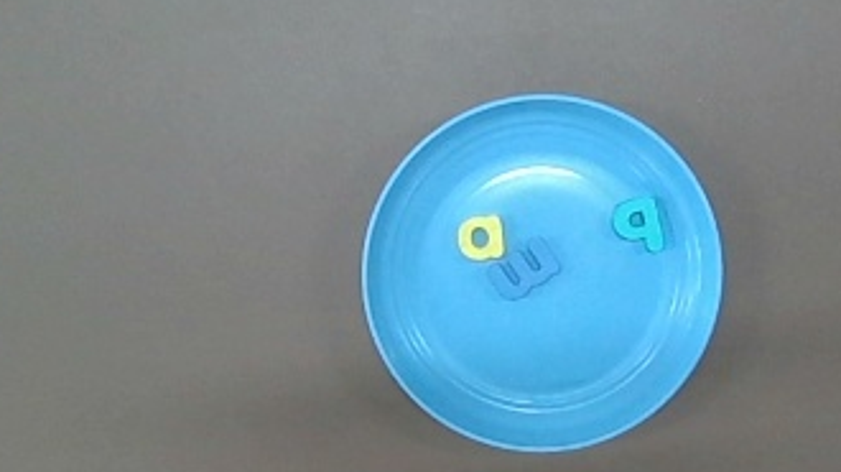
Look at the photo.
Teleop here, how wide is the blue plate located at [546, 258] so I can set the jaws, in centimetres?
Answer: 19.6 cm.
